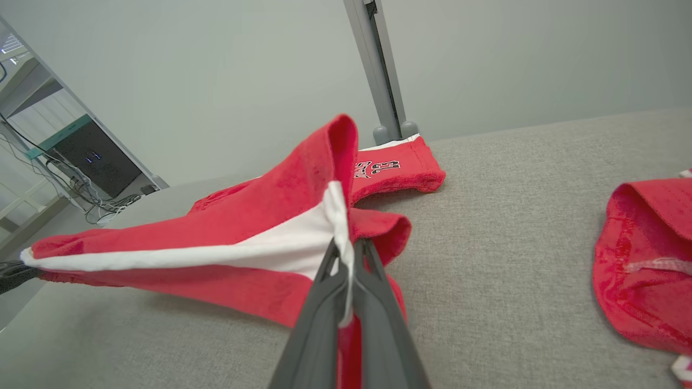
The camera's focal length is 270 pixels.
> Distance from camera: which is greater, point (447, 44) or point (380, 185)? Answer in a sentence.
It would be point (447, 44).
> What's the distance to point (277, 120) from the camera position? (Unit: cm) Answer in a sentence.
That's 75 centimeters.
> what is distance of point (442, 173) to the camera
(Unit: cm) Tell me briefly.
Approximately 25 centimeters.
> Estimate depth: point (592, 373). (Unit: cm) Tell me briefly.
12 centimeters.
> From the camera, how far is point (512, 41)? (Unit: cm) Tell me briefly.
Depth: 48 centimeters.
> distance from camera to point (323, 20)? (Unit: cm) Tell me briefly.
Roughly 54 centimeters.
